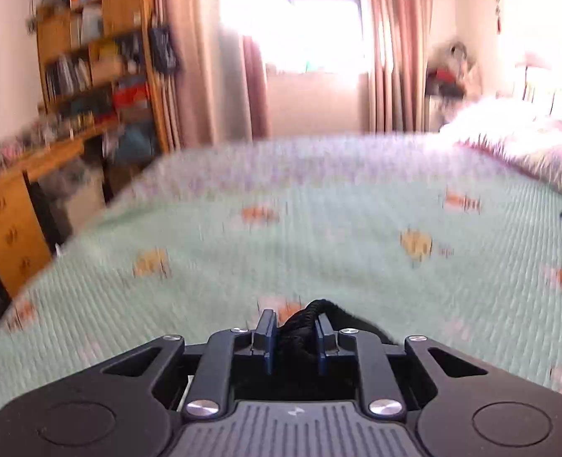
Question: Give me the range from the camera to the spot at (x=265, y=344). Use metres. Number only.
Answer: 0.10

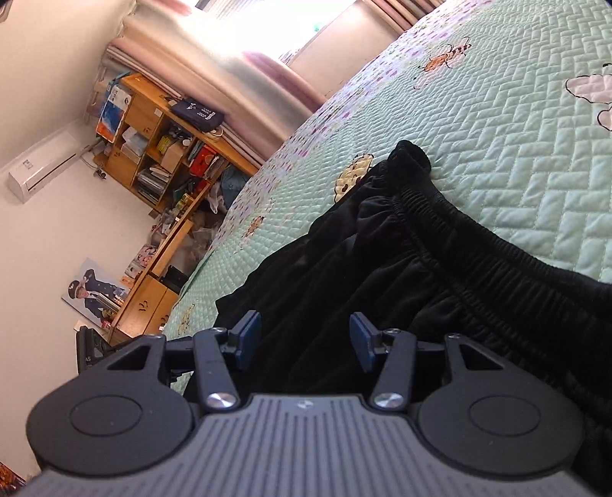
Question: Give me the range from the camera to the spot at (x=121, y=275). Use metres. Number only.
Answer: 1.95

